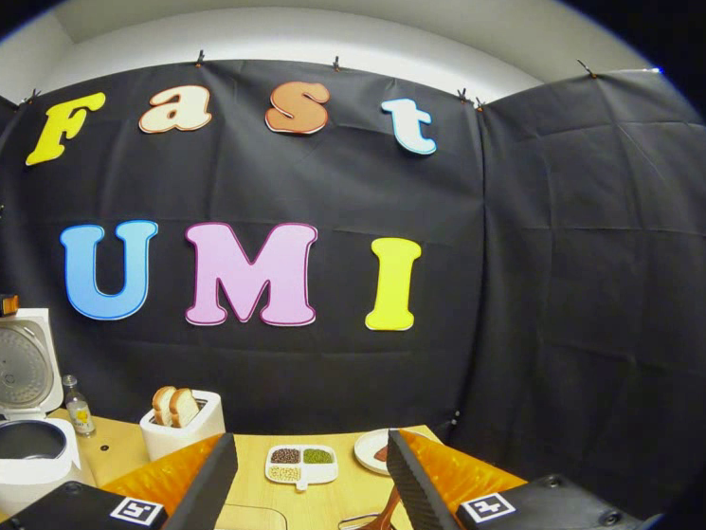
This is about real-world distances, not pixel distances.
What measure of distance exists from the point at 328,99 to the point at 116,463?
1295mm

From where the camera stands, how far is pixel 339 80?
2.912 feet

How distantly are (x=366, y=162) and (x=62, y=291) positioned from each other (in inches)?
40.17

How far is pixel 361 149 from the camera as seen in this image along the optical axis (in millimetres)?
883

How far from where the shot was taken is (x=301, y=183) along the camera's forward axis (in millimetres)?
823

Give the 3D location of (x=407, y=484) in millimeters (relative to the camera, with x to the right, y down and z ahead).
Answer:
(26, 95, 89)

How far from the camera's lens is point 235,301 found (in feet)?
2.478

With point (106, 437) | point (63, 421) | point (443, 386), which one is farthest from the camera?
point (443, 386)

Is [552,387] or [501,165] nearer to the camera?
[552,387]

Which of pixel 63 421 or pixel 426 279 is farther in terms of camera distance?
pixel 426 279

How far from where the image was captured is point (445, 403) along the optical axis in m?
0.910

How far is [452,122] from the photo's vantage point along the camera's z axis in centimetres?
99.9

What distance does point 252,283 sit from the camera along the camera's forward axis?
77.1cm

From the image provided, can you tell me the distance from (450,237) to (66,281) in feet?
3.904

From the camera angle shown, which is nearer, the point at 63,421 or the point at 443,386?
the point at 63,421

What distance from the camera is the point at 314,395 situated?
79.0cm

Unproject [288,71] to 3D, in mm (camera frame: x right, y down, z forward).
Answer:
(-183, -771, 839)

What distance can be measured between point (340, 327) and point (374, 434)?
0.342m

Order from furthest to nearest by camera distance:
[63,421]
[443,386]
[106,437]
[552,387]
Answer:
[443,386], [552,387], [106,437], [63,421]

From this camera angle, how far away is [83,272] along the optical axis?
0.619 m

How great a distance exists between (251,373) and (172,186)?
642mm

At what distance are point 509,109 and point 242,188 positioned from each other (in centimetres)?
103.6

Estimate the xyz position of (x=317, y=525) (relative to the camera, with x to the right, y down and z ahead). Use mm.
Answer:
(-35, 481, 322)
